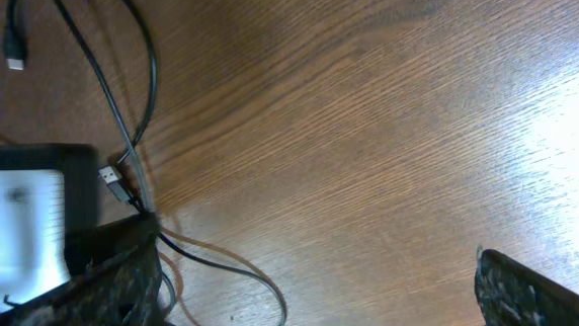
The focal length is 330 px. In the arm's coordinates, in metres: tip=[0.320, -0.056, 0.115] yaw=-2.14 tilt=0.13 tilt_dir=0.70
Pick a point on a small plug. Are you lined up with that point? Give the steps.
Small plug: at (18, 53)
Going straight down, the gripper lands at: (347, 125)
Gap right in the picture ≈ -0.220 m
Gap up in the picture ≈ 0.042 m
Picture right, in the arm's axes = (cos(yaw), sin(yaw)) = (cos(-2.14), sin(-2.14)) = (-0.539, -0.842)
Picture up, in the arm's axes = (-sin(yaw), cos(yaw)) = (0.842, -0.539)
Move = gap right × picture right + gap up × picture up = -0.220 × (-0.539, -0.842) + 0.042 × (0.842, -0.539) = (0.154, 0.163) m
New position = tip + move = (0.320, -0.056) + (0.154, 0.163) = (0.474, 0.107) m
Distance to move = √(0.154² + 0.163²) = 0.224 m
Lined up (within 0.02 m)? 0.224 ≥ 0.02, so no
